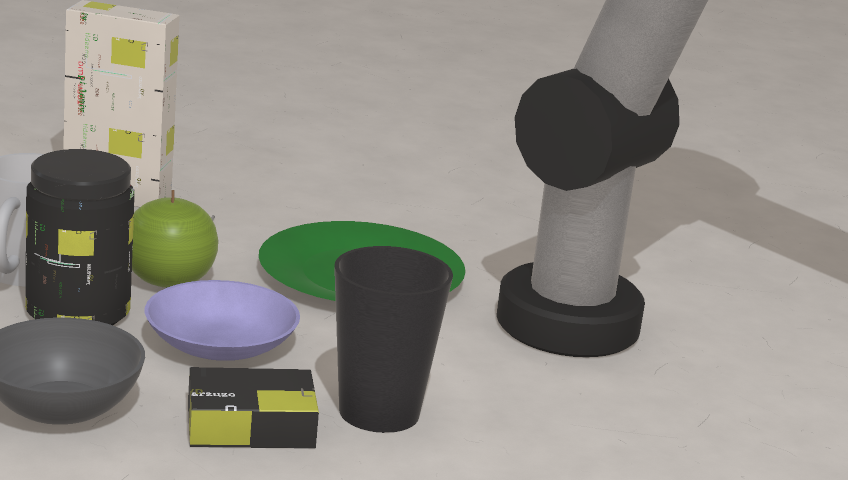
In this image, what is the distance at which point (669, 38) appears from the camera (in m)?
1.226

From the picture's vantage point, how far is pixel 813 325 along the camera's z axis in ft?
4.671

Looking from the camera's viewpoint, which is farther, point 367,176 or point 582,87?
point 367,176

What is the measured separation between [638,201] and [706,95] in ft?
1.336

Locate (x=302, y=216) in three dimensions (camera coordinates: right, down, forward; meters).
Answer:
(-0.112, -0.022, 1.535)

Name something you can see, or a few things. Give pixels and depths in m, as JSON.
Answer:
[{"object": "cup", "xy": [387, 333], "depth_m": 1.138}]

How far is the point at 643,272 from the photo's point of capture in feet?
4.900

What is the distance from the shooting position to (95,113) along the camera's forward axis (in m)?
1.490

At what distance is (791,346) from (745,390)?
10.3 centimetres

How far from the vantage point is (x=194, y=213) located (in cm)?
134.2

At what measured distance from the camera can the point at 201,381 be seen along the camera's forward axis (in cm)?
115.9

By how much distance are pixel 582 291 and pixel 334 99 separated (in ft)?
2.026

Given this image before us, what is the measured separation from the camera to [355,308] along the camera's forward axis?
113.8 centimetres

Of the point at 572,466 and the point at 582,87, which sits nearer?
the point at 572,466

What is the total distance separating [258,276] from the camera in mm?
1403

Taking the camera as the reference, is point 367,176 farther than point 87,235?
Yes

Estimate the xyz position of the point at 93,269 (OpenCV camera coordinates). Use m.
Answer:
(-0.248, 0.022, 1.251)

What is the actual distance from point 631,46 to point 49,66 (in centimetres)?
86.0
